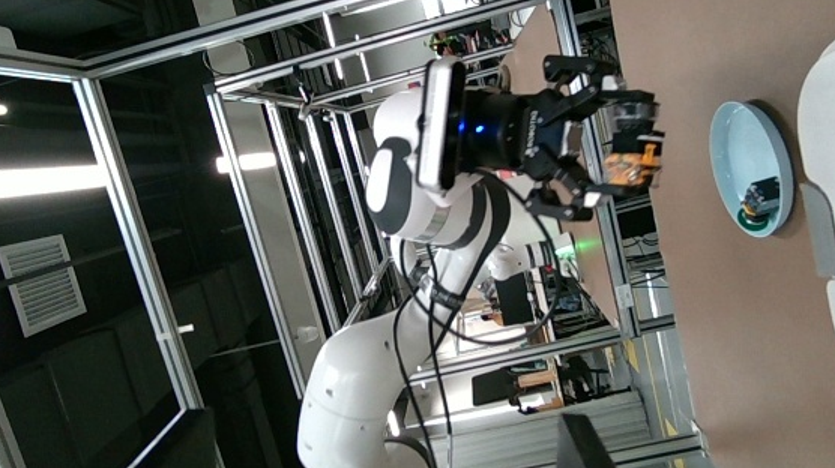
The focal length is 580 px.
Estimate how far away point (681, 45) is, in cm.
92.1
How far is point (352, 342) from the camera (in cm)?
62.8
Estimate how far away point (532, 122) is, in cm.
53.4
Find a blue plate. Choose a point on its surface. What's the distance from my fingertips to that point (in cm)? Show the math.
Where the fingertips would meet: pixel (390, 425), depth ≈ 16.4 cm
Blue plate: pixel (739, 174), depth ≈ 79.5 cm
Ahead = object depth − fingertip depth = 79.5 − 16.4 = 63.1 cm
Right of the fingertips ≈ 43.8 cm
Down from the fingertips ≈ -11.4 cm
Distance = √(ahead² + right² + down²) = √(63.1² + 43.8² + (-11.4)²) = 77.7 cm
